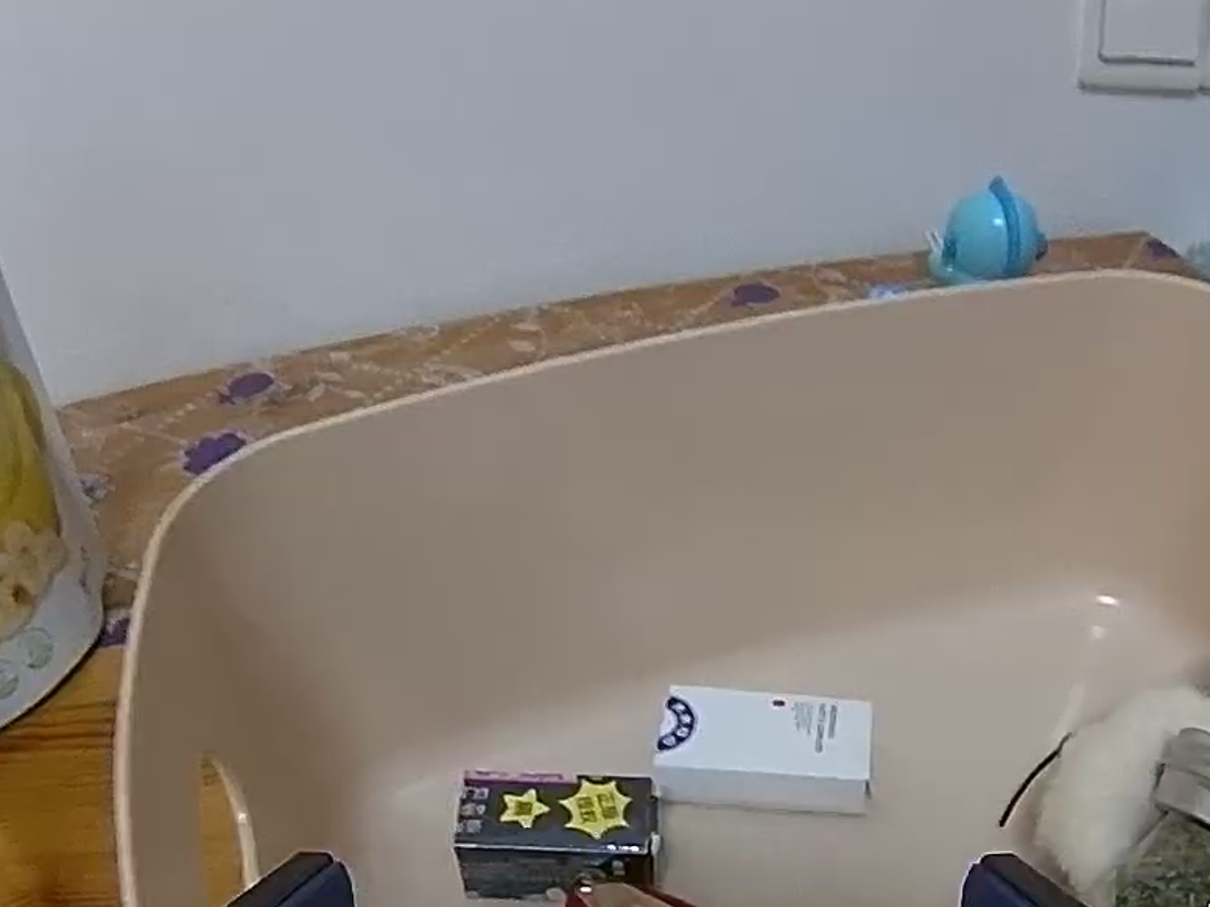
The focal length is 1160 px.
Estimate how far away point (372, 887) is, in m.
0.30
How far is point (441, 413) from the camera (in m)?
0.27
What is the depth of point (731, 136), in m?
0.54
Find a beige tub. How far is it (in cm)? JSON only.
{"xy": [819, 385], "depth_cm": 30.4}
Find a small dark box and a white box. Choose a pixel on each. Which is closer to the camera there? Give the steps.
Small dark box: at (556, 837), depth ≈ 28.6 cm
White box: at (763, 751), depth ≈ 31.5 cm
Compare the depths: 28.6 < 31.5
Closer to the camera: small dark box
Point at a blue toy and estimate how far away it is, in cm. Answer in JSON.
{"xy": [989, 232], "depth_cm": 49.5}
